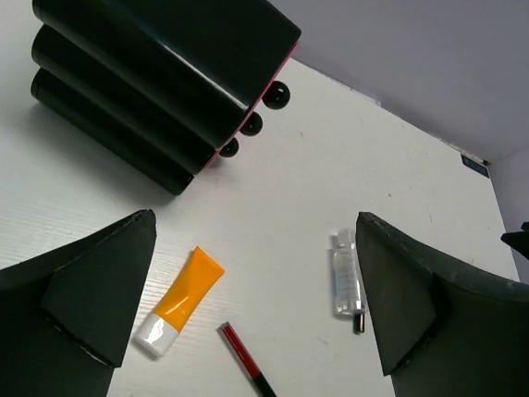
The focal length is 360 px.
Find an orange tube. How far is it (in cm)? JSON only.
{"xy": [166, 322], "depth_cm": 36.8}
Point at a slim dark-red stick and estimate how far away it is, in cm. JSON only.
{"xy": [258, 378], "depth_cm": 39.6}
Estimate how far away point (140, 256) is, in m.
0.132
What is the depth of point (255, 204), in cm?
50.3
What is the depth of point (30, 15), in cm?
44.4
